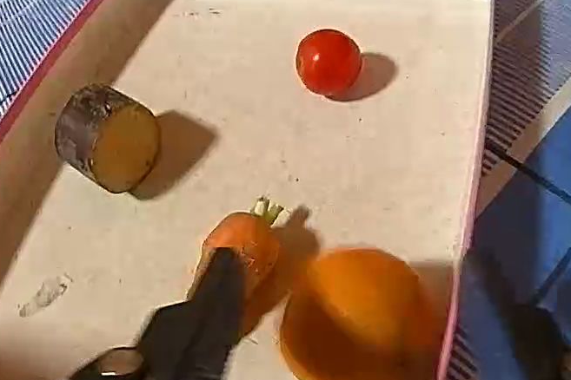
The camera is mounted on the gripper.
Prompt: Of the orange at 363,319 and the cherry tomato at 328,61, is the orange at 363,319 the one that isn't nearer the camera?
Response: No.

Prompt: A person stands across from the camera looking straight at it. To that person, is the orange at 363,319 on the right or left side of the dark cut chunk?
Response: Left.

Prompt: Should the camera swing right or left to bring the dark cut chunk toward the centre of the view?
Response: Left.

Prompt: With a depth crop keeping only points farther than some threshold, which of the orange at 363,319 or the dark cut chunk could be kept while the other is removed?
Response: The dark cut chunk.

